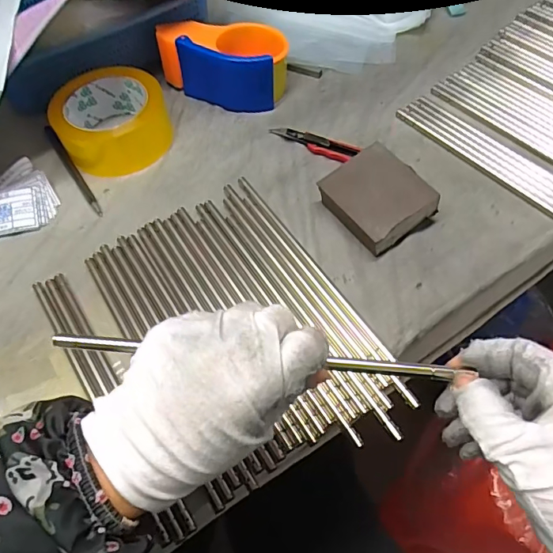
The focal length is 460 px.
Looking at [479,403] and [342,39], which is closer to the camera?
[479,403]

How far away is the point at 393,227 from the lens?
37.5 cm

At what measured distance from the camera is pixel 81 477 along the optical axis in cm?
20.6

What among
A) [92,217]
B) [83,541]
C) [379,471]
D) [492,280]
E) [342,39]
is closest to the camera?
[83,541]

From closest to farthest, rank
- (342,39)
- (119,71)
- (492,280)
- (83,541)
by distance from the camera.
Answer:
(83,541) < (492,280) < (119,71) < (342,39)

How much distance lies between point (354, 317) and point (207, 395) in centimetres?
17.6

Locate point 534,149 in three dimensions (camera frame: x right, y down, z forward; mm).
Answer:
(250, -123, 448)

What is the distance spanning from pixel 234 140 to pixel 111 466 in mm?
347

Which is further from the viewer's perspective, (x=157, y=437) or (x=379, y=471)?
(x=379, y=471)

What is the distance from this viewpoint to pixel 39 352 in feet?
1.177

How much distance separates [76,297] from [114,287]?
3.2cm

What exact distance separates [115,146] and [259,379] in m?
0.322

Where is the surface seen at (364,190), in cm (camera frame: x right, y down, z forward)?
(7.4, -7.2, 38.8)

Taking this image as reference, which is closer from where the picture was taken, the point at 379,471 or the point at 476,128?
the point at 476,128

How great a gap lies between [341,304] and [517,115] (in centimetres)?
28.5

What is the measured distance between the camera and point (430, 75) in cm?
50.1

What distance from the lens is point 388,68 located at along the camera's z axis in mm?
512

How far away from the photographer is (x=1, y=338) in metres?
0.366

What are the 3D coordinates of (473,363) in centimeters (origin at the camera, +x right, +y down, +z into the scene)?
(10.6, 4.7, 24.9)

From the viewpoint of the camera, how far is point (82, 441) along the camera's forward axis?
0.710 feet

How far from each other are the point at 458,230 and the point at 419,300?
8.2cm

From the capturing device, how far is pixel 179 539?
0.284 m

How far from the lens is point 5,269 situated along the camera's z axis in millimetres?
400
